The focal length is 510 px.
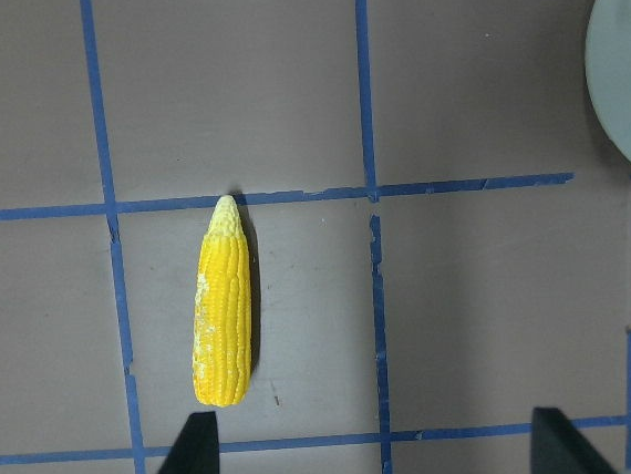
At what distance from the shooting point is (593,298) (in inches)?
18.72

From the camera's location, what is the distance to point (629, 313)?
47.6cm

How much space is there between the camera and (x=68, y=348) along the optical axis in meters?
0.494

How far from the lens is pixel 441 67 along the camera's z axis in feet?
1.483

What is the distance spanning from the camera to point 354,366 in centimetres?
49.0

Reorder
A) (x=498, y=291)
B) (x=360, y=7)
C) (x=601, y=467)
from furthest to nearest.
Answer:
(x=498, y=291), (x=360, y=7), (x=601, y=467)

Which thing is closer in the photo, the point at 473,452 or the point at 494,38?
the point at 494,38

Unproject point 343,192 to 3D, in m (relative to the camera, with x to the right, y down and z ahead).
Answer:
(0.026, -0.041, 0.469)

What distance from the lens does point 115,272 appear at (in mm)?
484

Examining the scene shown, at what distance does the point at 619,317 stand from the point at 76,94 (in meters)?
0.539

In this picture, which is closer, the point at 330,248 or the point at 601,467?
the point at 601,467

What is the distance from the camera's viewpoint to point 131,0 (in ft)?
1.480

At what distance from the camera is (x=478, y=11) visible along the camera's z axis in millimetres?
445

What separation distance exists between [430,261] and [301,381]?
16.7 cm

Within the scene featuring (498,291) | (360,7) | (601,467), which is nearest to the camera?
(601,467)

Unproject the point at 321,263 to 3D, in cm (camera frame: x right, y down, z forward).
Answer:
(0.6, 2.4, 47.8)

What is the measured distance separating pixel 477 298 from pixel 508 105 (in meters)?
0.178

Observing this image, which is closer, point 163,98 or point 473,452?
point 163,98

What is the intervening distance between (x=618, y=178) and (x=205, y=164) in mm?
377

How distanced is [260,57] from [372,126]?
0.116 m

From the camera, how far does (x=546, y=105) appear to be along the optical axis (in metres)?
0.454

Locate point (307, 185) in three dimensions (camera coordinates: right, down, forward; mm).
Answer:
(-7, -47, 469)

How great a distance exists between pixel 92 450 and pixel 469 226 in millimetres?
422
